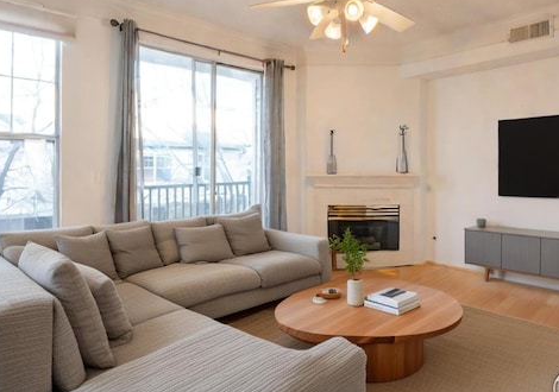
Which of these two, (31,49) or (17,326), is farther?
(31,49)

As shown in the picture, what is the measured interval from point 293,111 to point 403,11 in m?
1.85

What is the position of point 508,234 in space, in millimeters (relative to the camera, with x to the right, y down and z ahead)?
(2356, 398, 3737)

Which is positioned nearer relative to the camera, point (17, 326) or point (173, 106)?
point (17, 326)

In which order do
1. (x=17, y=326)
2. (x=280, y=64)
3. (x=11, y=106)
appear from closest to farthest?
(x=17, y=326) → (x=11, y=106) → (x=280, y=64)

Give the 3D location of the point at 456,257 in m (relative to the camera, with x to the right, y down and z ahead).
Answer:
(2.21, 0.76, 4.62)

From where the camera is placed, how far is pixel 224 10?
12.3ft

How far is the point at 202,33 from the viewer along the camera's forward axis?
13.6 ft

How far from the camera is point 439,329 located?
211 cm

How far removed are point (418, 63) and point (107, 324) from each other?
428 centimetres

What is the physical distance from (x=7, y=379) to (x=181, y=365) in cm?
53

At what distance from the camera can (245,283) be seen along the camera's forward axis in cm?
309

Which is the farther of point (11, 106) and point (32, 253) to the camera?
point (11, 106)

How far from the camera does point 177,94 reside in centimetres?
414

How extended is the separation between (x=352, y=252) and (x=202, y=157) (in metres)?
2.41

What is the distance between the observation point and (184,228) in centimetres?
350

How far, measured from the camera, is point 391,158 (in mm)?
4803

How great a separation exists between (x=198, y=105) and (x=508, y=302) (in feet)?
12.2

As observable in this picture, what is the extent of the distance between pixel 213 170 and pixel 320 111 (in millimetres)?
1569

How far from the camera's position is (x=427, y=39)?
14.4 feet

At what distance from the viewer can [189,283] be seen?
284cm

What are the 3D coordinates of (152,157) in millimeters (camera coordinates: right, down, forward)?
(-1253, -397, 3984)

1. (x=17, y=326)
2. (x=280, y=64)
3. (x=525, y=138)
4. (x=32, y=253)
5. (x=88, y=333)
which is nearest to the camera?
(x=17, y=326)
